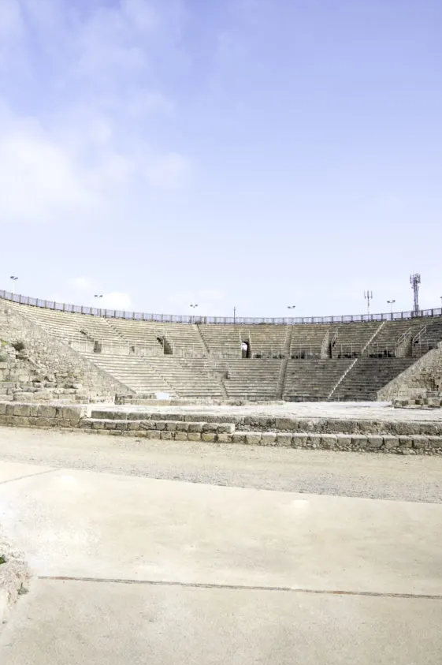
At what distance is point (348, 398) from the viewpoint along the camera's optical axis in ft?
110

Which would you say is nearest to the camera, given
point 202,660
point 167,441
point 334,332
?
point 202,660

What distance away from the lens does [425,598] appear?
2968mm

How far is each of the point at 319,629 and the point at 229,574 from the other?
2.74 ft

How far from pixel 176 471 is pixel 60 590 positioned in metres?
4.66

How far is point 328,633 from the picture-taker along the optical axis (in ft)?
8.50

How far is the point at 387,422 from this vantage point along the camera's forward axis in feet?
35.6

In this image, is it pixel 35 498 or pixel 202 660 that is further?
pixel 35 498

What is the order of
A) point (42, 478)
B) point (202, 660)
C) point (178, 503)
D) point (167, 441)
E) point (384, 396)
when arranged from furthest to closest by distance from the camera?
point (384, 396) → point (167, 441) → point (42, 478) → point (178, 503) → point (202, 660)

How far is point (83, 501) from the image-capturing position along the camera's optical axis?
5.25 meters

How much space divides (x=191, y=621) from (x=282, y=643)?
515mm

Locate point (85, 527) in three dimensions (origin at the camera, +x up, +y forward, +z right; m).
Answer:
(-1.69, 4.35, -1.18)

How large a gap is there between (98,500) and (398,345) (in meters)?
40.0

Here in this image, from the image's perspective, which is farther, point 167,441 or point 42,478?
point 167,441

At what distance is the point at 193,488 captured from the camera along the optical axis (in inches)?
235

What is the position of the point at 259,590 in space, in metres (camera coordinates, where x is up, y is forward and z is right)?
(-1.59, 3.08, 0.24)

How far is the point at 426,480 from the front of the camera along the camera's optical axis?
23.5 feet

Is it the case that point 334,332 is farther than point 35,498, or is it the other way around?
point 334,332

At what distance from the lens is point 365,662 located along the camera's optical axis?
7.70 ft

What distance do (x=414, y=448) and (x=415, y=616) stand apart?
24.7 ft

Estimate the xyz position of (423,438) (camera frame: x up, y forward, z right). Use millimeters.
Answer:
(-2122, 9800, 4030)

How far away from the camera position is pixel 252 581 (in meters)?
3.21

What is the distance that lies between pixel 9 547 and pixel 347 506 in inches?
124
